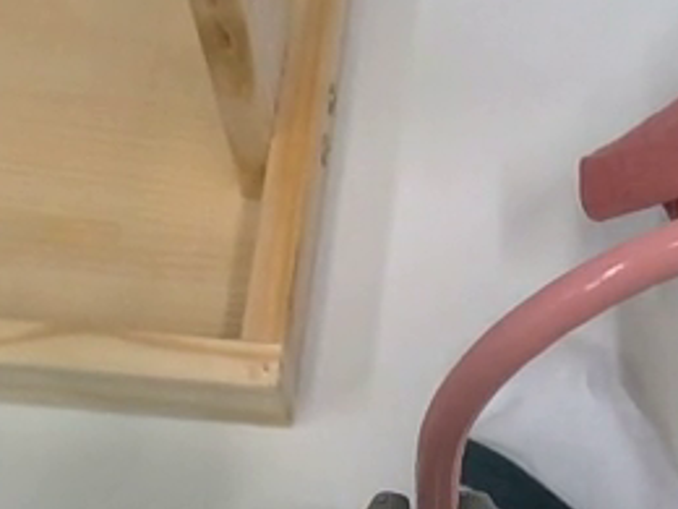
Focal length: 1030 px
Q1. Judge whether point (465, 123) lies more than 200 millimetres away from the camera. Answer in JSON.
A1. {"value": true}

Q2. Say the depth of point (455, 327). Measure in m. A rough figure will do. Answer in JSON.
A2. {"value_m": 0.41}

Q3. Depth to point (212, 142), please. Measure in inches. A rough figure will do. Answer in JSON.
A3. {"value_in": 18}

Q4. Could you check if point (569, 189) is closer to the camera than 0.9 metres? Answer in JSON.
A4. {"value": true}

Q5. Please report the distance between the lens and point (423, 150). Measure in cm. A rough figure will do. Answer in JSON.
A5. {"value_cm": 45}

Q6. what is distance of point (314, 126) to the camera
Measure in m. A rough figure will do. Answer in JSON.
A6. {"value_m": 0.39}

